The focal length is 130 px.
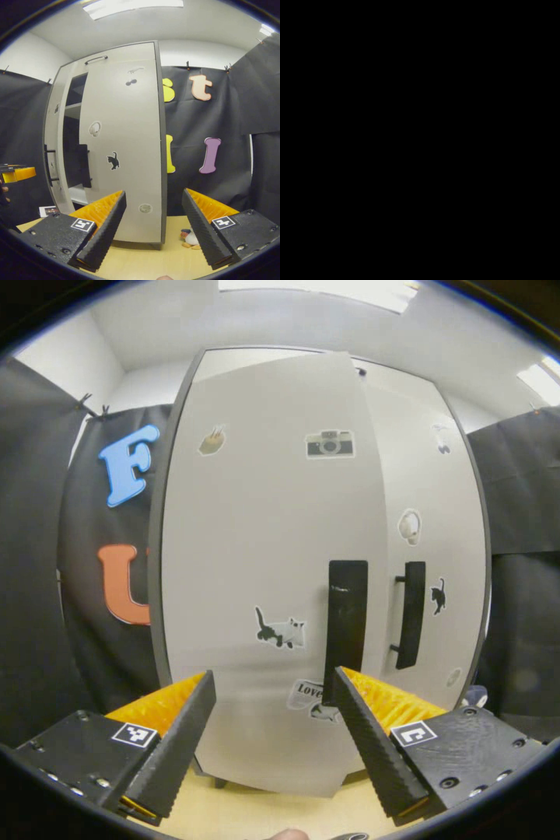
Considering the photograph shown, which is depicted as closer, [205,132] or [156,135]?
[156,135]

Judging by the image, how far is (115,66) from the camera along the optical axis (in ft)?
1.247

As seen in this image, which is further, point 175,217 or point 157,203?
point 175,217

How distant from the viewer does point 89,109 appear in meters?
0.390

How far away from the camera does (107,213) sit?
9.3cm

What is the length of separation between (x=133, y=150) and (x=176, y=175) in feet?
1.770

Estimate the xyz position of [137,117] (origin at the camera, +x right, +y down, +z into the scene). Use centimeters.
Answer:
(-0.8, -7.3, 34.7)

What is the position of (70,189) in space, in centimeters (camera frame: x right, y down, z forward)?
(-34.4, 26.8, 48.9)

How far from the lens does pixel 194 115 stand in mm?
754

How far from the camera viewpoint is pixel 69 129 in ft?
1.817

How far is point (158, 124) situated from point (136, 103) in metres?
0.100

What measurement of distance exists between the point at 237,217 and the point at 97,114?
0.422m

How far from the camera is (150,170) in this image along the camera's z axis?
334mm

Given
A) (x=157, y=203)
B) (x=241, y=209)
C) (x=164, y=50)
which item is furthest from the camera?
(x=164, y=50)

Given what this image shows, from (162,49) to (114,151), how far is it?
4.041 ft

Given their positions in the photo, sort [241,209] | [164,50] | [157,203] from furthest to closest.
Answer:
[164,50]
[241,209]
[157,203]

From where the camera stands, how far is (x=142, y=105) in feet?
1.133

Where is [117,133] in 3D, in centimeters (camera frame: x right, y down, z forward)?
(-6.5, -2.1, 35.9)

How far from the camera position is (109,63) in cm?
39.0

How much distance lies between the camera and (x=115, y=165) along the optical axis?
36.3cm

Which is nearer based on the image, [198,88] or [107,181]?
[107,181]

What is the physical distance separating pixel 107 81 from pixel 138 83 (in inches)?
4.63

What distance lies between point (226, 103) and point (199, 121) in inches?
10.96
